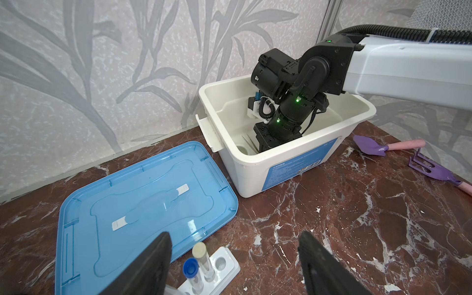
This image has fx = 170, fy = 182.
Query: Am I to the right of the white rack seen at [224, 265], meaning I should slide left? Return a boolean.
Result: true
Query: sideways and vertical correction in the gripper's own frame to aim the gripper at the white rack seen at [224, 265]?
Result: 1.6 centimetres left and 19.9 centimetres down
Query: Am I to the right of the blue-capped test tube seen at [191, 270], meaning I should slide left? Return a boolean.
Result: true
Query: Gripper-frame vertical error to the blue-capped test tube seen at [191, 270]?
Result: 9.6 centimetres down
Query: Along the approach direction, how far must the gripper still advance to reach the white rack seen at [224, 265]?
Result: 10.1 centimetres
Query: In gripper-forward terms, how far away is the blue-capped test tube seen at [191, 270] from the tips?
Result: 3.8 centimetres
